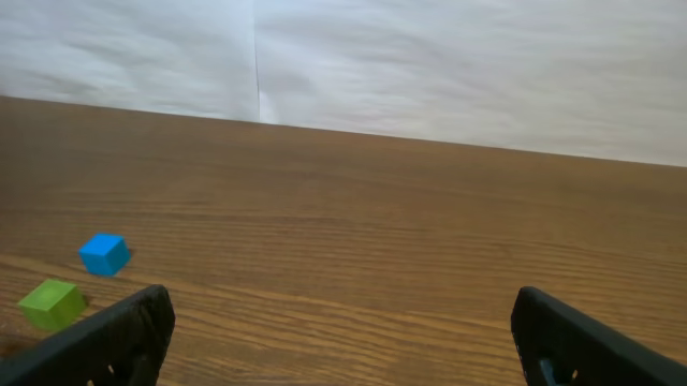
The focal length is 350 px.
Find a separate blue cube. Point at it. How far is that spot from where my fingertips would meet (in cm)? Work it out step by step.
Where the fingertips would meet: pixel (343, 304), depth ≈ 9.9 cm
Separate blue cube: pixel (105, 255), depth ≈ 31.3 cm
Ahead = object depth − fingertip depth = 31.3 − 9.9 = 21.4 cm
Right of the fingertips ≈ -21.2 cm
Down from the fingertips ≈ 2.2 cm
Straight-line distance = √(ahead² + right² + down²) = √(21.4² + (-21.2)² + 2.2²) = 30.2 cm
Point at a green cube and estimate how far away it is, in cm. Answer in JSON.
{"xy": [54, 305], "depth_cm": 25.9}
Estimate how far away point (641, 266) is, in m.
0.37
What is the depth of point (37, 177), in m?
0.46
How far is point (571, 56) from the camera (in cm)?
51.8
